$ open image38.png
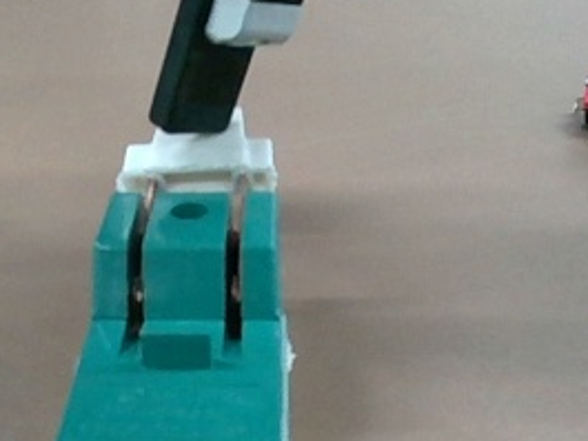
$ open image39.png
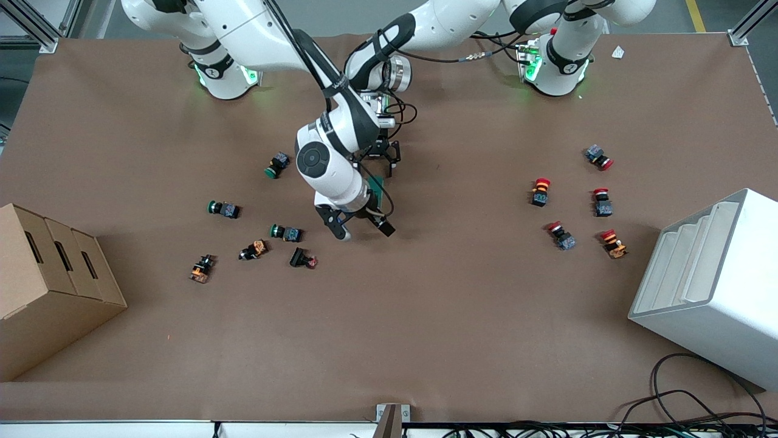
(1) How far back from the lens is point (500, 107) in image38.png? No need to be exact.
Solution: 40 cm
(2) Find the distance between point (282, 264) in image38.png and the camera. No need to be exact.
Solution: 27 cm
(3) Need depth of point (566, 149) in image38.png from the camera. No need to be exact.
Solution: 36 cm
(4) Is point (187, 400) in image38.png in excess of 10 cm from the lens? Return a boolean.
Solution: True
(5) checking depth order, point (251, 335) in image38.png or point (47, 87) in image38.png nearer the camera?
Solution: Point (251, 335) in image38.png
